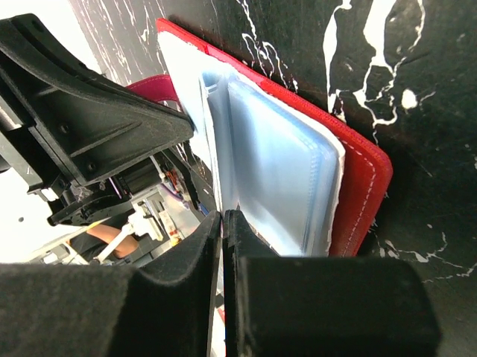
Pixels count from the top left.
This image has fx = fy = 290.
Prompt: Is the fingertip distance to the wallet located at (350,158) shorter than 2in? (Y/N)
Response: N

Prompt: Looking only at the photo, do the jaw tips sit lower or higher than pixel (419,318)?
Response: higher

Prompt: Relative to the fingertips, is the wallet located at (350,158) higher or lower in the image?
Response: higher

